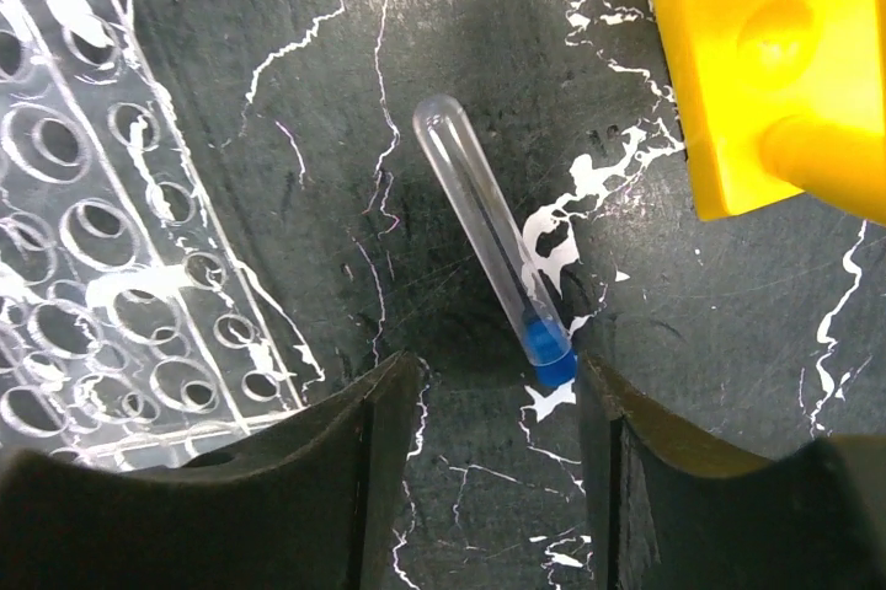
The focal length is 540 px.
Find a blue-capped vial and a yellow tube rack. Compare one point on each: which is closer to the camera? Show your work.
Blue-capped vial: pixel (497, 246), depth ≈ 14.7 cm
Yellow tube rack: pixel (860, 161), depth ≈ 9.1 cm
Depths: 9.1 < 14.7
Answer: yellow tube rack
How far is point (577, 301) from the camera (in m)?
0.156
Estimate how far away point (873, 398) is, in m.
0.175
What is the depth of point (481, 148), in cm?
13.6
